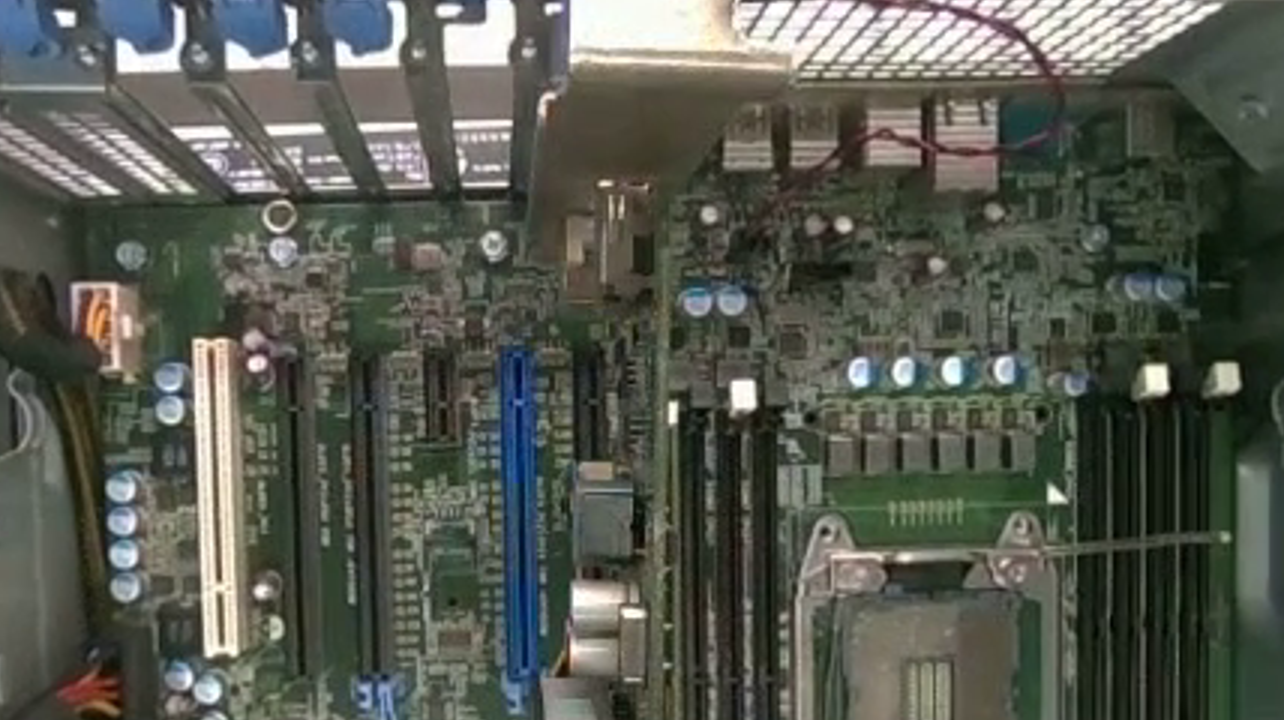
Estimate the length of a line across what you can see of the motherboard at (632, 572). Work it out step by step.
Real size: about 31.6 cm
Edge pixels: (112, 572), (1228, 572)
Size in the image = 1228 - 112 = 1116 px
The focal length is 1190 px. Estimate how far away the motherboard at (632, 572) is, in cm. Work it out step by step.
Depth = focal length * real size / size in the image = 1190 * 31.6 / 1116 = 33.7 cm
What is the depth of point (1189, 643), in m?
0.34
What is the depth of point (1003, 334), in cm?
33.3
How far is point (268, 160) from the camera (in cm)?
28.8
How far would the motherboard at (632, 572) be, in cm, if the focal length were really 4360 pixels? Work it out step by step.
Depth = focal length * real size / size in the image = 4360 * 31.6 / 1116 = 123.5 cm
